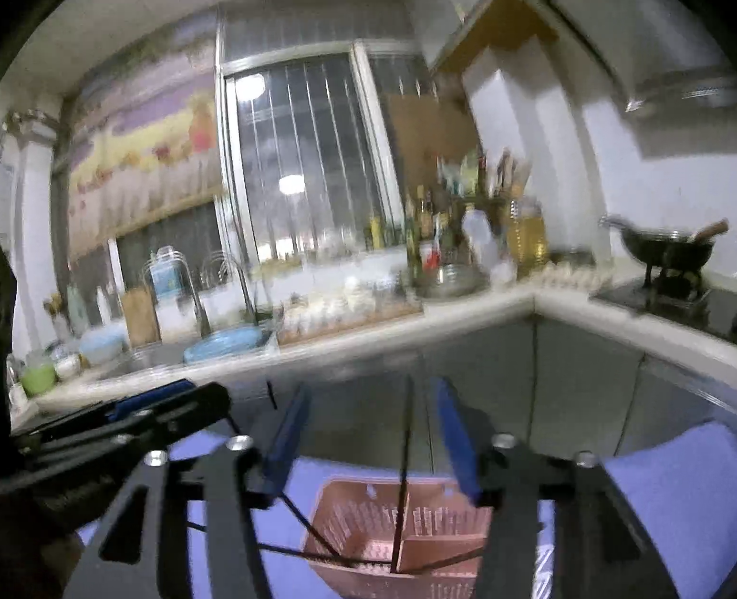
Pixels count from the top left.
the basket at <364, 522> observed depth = 259 mm
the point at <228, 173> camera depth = 1128 mm
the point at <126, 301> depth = 1025 mm
